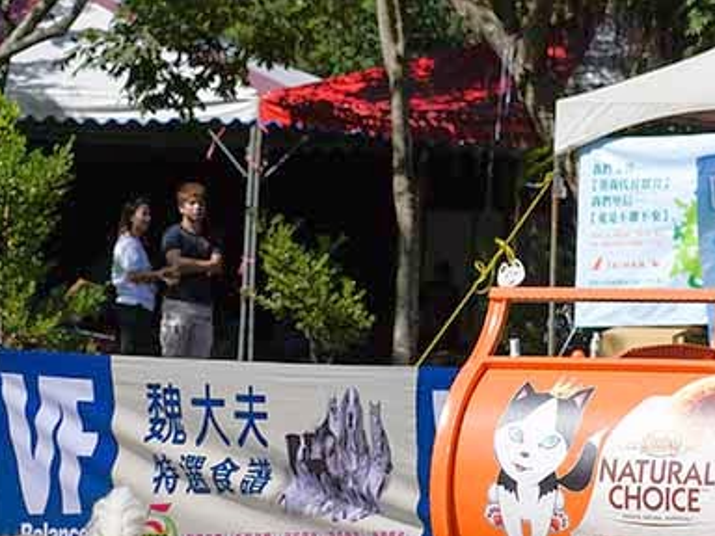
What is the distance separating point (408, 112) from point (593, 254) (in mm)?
10134

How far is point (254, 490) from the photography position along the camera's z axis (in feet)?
45.3

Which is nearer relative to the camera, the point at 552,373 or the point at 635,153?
the point at 552,373

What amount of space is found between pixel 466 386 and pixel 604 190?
9.92 metres

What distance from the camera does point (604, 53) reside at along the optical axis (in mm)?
30313

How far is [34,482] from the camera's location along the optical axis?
495 inches

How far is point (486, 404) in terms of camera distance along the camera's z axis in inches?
322

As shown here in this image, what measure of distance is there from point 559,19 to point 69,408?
59.5 ft

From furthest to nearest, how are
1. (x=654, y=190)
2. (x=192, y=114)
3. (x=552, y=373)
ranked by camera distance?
(x=192, y=114) → (x=654, y=190) → (x=552, y=373)

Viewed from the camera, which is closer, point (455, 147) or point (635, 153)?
point (635, 153)

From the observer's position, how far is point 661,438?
7.73m

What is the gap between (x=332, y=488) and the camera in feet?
46.9

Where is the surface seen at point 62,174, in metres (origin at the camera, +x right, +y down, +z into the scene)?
(-2.32, -0.74, 19.64)

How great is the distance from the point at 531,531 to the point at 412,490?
6.81 meters

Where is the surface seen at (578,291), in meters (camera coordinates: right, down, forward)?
(0.71, 0.08, 8.07)

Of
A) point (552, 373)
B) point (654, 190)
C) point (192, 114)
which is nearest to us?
point (552, 373)

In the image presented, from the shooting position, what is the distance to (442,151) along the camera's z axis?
29.5 meters

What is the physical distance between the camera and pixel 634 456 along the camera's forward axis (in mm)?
7764

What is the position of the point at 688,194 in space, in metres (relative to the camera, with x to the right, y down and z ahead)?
(2.28, -0.51, 17.29)

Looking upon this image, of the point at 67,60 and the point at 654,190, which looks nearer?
the point at 654,190

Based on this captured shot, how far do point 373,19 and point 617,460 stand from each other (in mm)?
31296

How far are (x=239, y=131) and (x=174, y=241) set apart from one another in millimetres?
7048

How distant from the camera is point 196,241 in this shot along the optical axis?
2031 cm
